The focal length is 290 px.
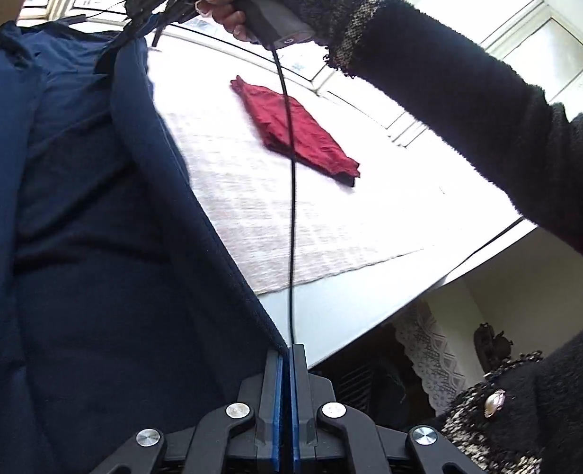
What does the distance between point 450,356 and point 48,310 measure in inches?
37.29

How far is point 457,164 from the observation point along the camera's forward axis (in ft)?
4.339

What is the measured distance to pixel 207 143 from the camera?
1.045 ft

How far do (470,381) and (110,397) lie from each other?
3.227ft

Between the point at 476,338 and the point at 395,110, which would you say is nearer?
the point at 476,338

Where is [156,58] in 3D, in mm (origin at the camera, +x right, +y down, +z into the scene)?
(-229, -320, 398)

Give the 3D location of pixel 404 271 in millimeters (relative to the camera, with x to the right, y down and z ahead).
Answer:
(187, 54, 454)

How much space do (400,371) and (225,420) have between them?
34.74 inches

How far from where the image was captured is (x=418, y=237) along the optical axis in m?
0.619

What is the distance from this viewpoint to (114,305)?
14.4 centimetres

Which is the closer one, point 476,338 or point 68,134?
point 68,134

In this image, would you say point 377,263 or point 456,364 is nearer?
point 377,263

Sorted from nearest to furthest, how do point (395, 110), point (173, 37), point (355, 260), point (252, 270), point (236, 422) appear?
point (236, 422) → point (252, 270) → point (355, 260) → point (173, 37) → point (395, 110)

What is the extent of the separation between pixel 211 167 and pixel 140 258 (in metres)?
0.151

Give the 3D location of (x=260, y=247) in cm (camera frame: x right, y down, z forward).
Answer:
(-2.9, 0.9, 26.6)

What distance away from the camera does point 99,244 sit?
6.20 inches

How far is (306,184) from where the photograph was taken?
1.334ft

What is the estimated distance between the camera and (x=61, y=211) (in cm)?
14.9

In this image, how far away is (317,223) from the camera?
0.360 metres

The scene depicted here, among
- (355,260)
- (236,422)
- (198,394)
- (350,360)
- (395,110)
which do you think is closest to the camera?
(236,422)

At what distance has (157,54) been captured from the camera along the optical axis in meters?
0.414

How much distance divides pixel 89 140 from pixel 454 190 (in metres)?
1.550
